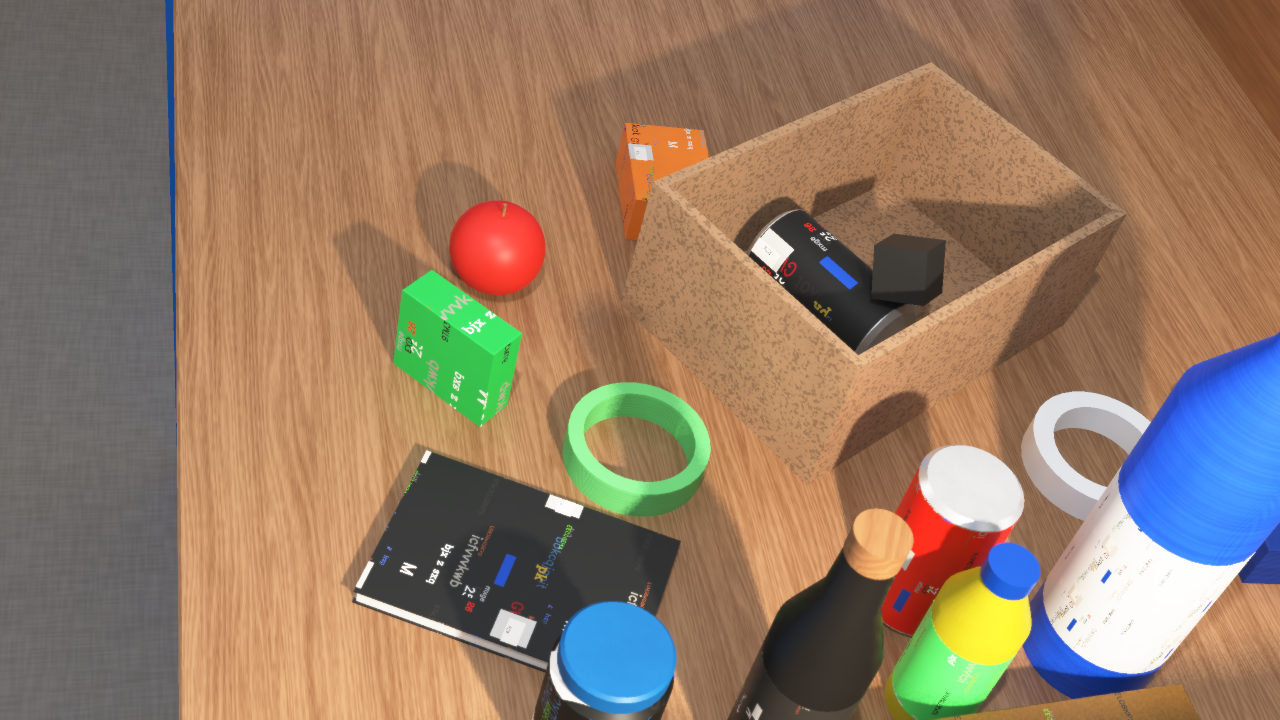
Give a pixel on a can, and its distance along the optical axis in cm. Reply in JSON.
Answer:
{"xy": [828, 280], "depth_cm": 112.3}

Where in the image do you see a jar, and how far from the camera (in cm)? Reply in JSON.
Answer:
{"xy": [609, 666], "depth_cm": 81.1}

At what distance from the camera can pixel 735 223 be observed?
117.6 cm

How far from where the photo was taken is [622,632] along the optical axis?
0.827 metres

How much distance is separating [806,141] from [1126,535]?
1.327 feet

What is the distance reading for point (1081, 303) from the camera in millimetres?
1261

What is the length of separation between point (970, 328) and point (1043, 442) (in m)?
0.102

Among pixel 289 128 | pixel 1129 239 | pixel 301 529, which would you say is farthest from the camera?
pixel 1129 239

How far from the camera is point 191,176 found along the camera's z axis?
115.7 centimetres

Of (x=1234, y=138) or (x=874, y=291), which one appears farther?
(x=1234, y=138)

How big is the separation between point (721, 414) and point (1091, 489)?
26.3 centimetres

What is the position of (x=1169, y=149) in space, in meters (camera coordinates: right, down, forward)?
(0.486, -0.193, 1.435)

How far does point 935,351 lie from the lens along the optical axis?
3.497 ft

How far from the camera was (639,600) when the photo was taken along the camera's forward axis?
0.964 meters

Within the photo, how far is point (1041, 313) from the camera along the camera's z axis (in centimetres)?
117.6

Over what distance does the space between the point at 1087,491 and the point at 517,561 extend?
0.407m

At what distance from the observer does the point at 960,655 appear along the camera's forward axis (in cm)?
88.8

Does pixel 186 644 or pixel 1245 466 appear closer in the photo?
pixel 1245 466

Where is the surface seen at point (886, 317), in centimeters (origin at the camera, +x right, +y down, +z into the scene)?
(17.4, -3.0, 110.4)
